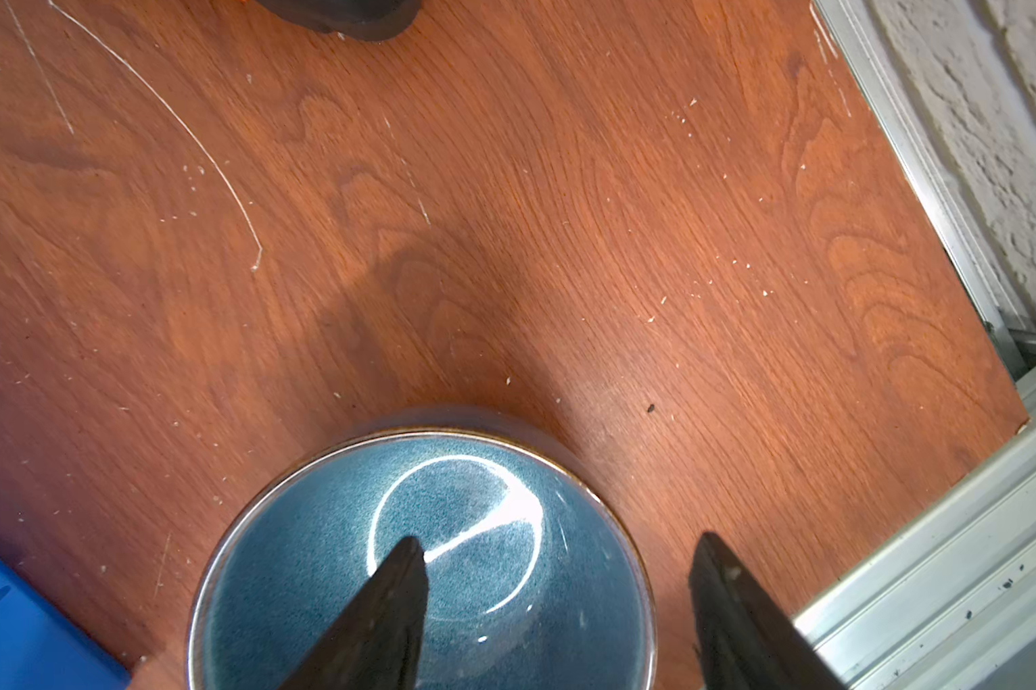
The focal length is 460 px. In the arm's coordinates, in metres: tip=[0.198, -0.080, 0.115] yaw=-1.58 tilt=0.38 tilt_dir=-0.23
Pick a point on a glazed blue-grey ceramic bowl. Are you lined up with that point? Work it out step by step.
Glazed blue-grey ceramic bowl: pixel (537, 630)
Going straight down, the gripper lands at: (531, 396)
Error right in the picture ≈ 0.002 m
Error up in the picture ≈ -0.086 m
Picture right, in the arm's axes = (cos(yaw), sin(yaw)) = (cos(-1.58), sin(-1.58)) = (-0.009, -1.000)
Picture up, in the arm's axes = (-sin(yaw), cos(yaw)) = (1.000, -0.009)
Move = error right × picture right + error up × picture up = 0.002 × (-0.009, -1.000) + (-0.086) × (1.000, -0.009) = (-0.086, -0.001) m
Goal = tip + move = (0.198, -0.080) + (-0.086, -0.001) = (0.112, -0.081) m
Length of the move = √((-0.086)² + (-0.001)²) = 0.086 m
Lined up (within 0.02 m)? 0.086 ≥ 0.02, so no
